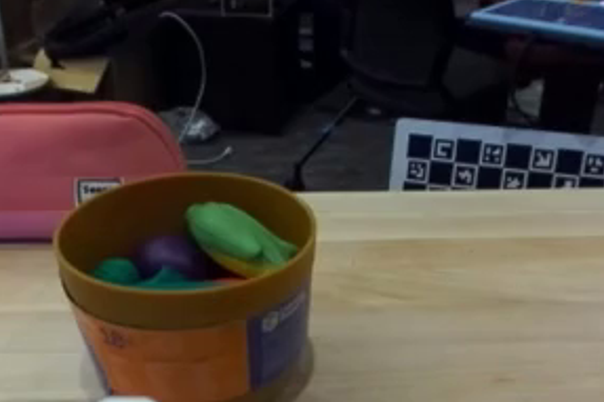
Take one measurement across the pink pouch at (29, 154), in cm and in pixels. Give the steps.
True size ≈ 10.6 cm
Opposite edges: (29, 102), (29, 240)
Apparent size = 240 - 102 = 138 px
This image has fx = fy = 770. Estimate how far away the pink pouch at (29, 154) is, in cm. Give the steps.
Distance from the camera = focal length * true size / apparent size = 770 * 10.6 / 138 = 59.1 cm
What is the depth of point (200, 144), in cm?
320.1
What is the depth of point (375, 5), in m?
2.18
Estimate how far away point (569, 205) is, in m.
0.65
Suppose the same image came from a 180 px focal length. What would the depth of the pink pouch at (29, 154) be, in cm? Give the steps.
Distance from the camera = focal length * true size / apparent size = 180 * 10.6 / 138 = 13.8 cm
